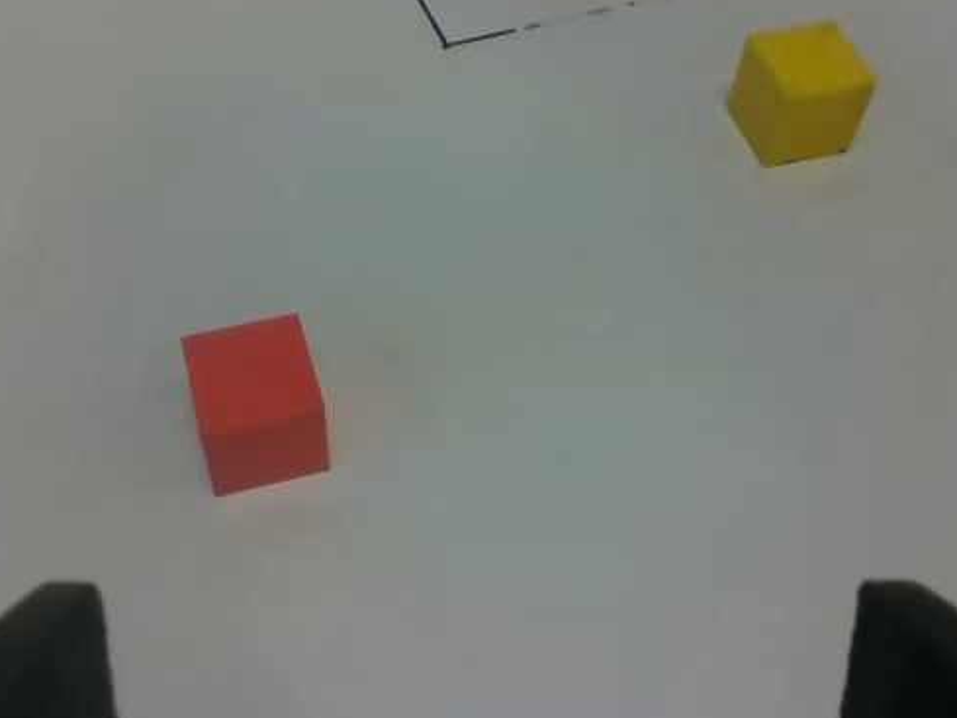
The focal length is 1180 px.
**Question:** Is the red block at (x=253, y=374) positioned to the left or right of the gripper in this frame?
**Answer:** left

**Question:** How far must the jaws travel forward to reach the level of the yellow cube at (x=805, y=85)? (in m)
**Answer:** about 0.372 metres

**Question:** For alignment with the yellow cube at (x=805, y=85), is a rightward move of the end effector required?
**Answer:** yes

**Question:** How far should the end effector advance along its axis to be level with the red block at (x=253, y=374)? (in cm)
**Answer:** about 24.8 centimetres

